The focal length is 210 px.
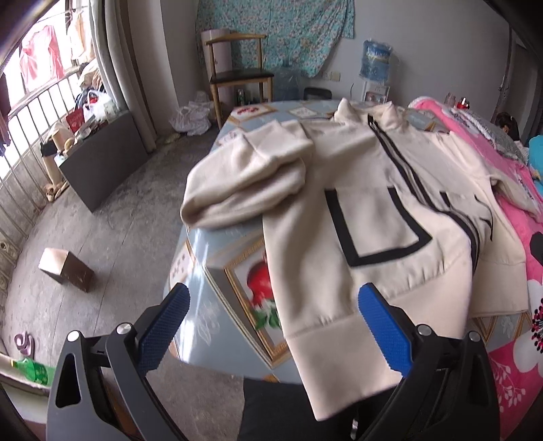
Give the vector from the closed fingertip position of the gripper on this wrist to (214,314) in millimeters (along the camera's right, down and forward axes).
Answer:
(-55, 51, 58)

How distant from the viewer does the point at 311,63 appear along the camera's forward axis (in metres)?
1.39

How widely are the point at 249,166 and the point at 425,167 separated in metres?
0.32

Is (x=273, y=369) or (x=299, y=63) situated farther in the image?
(x=299, y=63)

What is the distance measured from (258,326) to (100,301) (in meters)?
0.88

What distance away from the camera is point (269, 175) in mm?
253

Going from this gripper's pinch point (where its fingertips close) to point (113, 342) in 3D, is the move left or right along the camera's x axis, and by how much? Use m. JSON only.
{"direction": "left", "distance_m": 0.058}

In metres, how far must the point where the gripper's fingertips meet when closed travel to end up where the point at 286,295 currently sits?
0.06

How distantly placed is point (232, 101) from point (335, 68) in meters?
1.00

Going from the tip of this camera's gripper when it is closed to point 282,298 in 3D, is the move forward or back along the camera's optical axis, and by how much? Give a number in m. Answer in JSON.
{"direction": "forward", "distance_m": 0.053}

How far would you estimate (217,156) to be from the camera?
0.32 m

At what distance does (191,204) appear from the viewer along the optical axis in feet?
0.79

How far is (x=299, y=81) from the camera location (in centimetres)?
149.3

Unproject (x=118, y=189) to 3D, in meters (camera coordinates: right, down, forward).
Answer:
(-0.968, -0.246, 1.049)

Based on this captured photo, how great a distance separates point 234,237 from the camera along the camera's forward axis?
0.24 meters

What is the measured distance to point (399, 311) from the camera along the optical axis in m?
0.07

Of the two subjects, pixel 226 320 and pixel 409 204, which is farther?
pixel 409 204

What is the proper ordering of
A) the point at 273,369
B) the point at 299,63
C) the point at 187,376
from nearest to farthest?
the point at 273,369
the point at 187,376
the point at 299,63

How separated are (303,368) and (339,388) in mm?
38

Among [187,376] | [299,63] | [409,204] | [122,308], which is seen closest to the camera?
[409,204]

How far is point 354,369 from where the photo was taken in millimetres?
141

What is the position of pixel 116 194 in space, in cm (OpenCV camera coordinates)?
(-95.8, -20.6, 101.8)

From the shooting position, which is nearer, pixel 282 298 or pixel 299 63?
pixel 282 298

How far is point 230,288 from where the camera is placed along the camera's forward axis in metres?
0.20

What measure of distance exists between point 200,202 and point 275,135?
0.16 m

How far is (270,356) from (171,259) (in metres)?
0.71

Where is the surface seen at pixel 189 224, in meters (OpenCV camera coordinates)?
(-0.100, -0.004, 0.242)
